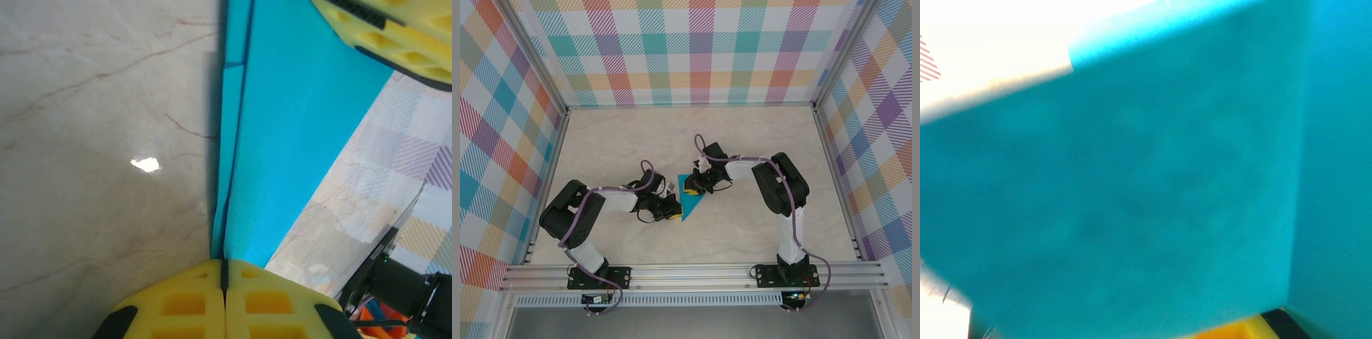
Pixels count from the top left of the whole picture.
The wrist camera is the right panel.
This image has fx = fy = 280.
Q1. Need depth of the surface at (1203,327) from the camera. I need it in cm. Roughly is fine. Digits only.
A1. 6

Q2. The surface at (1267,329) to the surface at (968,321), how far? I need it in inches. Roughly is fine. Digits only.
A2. 4

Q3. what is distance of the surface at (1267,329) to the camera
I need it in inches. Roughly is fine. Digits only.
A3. 2

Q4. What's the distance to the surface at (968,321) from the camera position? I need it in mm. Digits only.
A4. 99

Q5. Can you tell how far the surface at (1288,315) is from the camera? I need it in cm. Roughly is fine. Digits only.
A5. 6

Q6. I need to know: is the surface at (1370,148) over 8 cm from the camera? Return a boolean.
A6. false

